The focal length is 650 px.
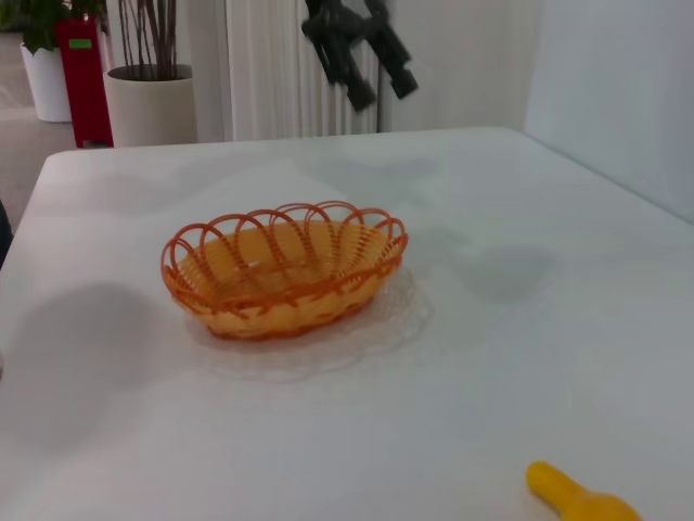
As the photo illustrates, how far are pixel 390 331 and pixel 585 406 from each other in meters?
0.133

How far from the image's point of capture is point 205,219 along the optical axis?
24.56 inches

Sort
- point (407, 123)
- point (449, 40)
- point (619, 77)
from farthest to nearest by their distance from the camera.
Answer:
point (407, 123) > point (449, 40) > point (619, 77)

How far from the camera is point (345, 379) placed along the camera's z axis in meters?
0.401

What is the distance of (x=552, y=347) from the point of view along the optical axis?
434 millimetres

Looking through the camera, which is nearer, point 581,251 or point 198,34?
point 581,251

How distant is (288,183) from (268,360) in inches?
13.31

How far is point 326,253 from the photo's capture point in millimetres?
519

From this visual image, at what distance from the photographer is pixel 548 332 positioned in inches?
17.74

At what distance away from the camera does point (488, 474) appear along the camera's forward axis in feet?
1.083

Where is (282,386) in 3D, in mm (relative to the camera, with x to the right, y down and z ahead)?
(-43, 75, 393)

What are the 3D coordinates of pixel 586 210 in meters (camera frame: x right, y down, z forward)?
(0.231, -0.052, 0.660)

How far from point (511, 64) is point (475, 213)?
42.0 centimetres

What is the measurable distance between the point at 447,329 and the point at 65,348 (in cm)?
25.2

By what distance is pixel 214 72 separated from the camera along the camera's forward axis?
183.5 centimetres

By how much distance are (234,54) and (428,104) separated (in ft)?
1.778

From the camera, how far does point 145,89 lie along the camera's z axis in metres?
2.173

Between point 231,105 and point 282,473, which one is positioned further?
point 231,105

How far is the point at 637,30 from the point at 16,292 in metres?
0.637

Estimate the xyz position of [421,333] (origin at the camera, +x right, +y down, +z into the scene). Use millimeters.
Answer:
(46, 49, 447)

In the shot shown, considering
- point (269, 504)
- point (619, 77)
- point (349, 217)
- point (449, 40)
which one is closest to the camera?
point (269, 504)

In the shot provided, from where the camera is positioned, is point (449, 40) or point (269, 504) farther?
point (449, 40)

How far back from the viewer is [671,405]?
38.2 cm
